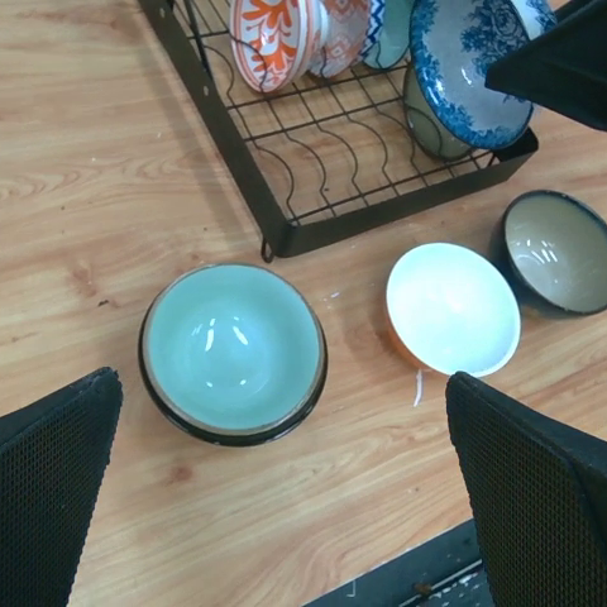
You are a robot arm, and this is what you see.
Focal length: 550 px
Operator: For a two-finger grasp, how wide is the green bowl at (232, 331)? Answer in a sentence.
Robot: From the image, the width of the green bowl at (232, 331) is estimated at 12 cm.
Operator: I want the one farther from the camera, the dark bowl at (555, 247) or the blue-patterned bowl at (465, 32). Answer in a sentence.
Robot: For the dark bowl at (555, 247) versus the blue-patterned bowl at (465, 32), the deeper object is the dark bowl.
